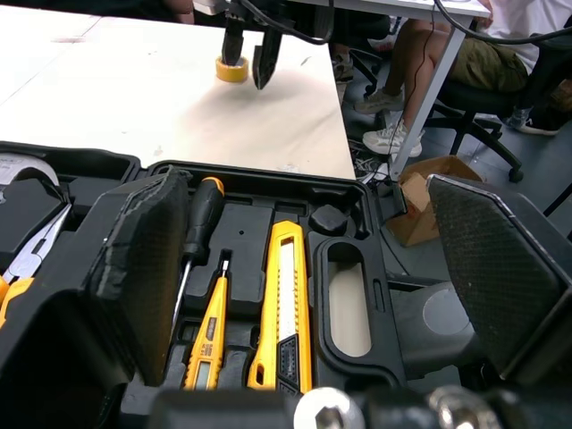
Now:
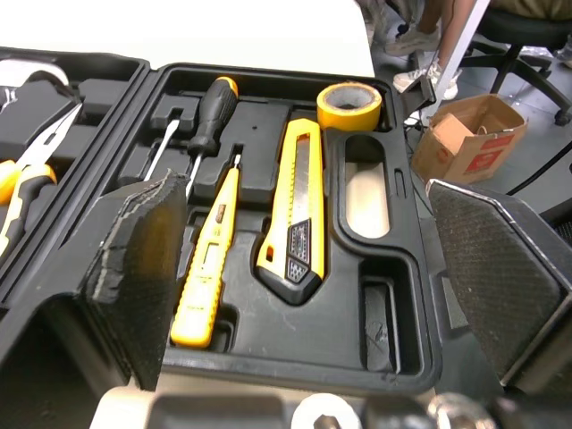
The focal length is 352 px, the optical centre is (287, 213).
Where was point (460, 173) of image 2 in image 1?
[429, 228]
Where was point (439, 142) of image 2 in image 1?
[407, 199]
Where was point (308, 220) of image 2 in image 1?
[295, 335]
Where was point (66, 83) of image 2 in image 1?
[56, 182]
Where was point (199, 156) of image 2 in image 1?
[189, 264]
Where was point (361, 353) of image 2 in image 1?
out of view
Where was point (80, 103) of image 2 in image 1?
[70, 204]
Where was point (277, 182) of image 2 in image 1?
[265, 293]
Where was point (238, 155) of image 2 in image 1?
[226, 262]
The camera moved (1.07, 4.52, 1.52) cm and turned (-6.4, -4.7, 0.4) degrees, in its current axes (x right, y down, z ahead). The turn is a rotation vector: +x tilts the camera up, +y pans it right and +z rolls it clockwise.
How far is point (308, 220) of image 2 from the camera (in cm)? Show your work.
Match in image 1: (295, 335)
Lens distortion: small
With the camera's turn undone = (295, 335) rotated by (6.4, 4.7, -0.4) degrees = (324, 293)
Parallax in y = 293 - 220 = 73 px
Pixels from centre = 293 - 213 = 80 px
Depth = (focal length * move down - pixels from centre * move ahead) / parallax = (352 * 4.52 - 80 * 1.52) / 73 = (1591.04 - 121.6) / 73 = 1469.44 / 73 = 20.1 cm
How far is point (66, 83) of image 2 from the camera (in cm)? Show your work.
Match in image 1: (56, 182)
Lens distortion: small
With the camera's turn undone = (56, 182) rotated by (6.4, 4.7, -0.4) degrees = (92, 146)
Parallax in y = 146 - 83 = 63 px
Pixels from centre = 146 - 213 = -67 px
Depth = (focal length * move down - pixels from centre * move ahead) / parallax = (352 * 4.52 - (-67) * 1.52) / 63 = (1591.04 - (-101.84)) / 63 = 1692.88 / 63 = 26.9 cm
